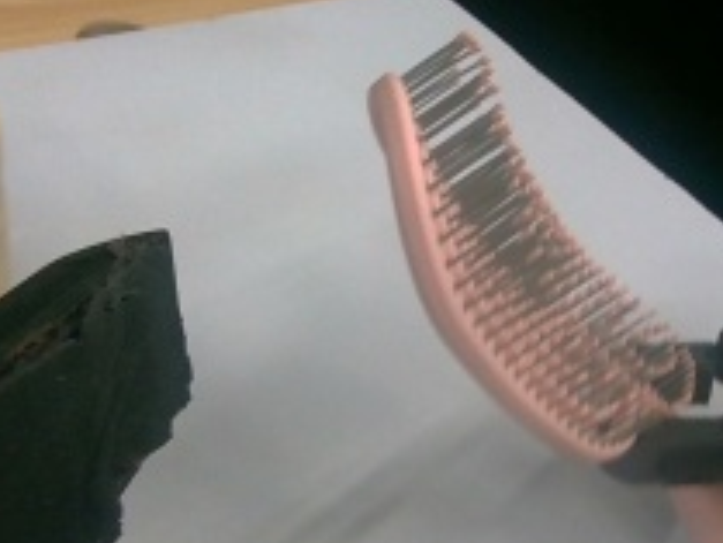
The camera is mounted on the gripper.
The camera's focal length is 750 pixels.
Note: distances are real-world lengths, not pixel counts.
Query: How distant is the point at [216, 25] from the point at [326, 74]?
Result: approx. 7.4 cm
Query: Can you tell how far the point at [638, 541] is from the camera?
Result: approx. 31.1 cm
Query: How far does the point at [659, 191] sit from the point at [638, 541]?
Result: approx. 25.5 cm
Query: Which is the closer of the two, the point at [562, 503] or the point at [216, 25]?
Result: the point at [562, 503]
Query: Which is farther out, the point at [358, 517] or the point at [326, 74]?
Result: the point at [326, 74]
